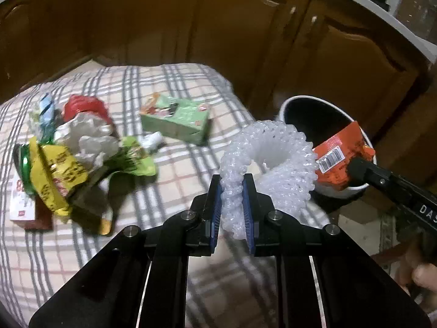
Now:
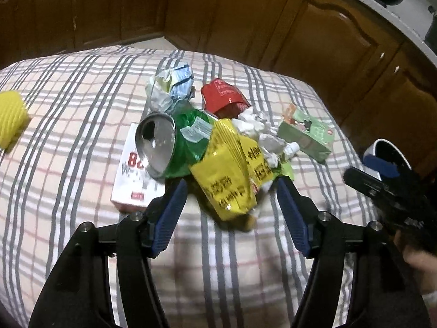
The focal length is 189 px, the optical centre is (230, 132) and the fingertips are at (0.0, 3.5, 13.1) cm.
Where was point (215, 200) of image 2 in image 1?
[49, 207]
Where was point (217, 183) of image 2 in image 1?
[43, 192]
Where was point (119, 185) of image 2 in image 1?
[13, 207]
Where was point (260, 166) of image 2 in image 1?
[67, 169]
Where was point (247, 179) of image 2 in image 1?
[51, 184]
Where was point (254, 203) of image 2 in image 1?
[66, 205]
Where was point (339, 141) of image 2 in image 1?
[228, 114]
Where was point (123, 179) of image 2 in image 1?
[14, 203]
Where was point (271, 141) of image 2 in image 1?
[88, 142]
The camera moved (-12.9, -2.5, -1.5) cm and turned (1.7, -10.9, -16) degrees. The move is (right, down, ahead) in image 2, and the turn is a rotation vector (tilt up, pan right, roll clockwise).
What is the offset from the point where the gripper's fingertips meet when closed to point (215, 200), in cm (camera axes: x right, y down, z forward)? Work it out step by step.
Match in image 1: (49, 207)
Lens distortion: too large to triangulate
Depth by eye ≈ 12.8 cm
Right of the camera ≈ -1.1 cm
Down from the camera ≈ 4.9 cm
From the fingertips = (right, down, depth) − fingertips = (-1.1, 4.9, 12.8) − (0.0, 3.5, 13.1) = (-1.1, 1.4, -0.3) cm
Between the fingers? maybe
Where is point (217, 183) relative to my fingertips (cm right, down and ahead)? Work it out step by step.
Match in image 1: (43, 192)
Lens distortion: too large to triangulate
Depth by eye ≈ 12.7 cm
Right of the camera ≈ -0.9 cm
Down from the camera ≈ 3.6 cm
From the fingertips = (right, down, depth) − fingertips = (-0.9, 3.6, 12.7) − (0.0, 3.5, 13.1) = (-0.9, 0.1, -0.4) cm
Between the fingers? yes
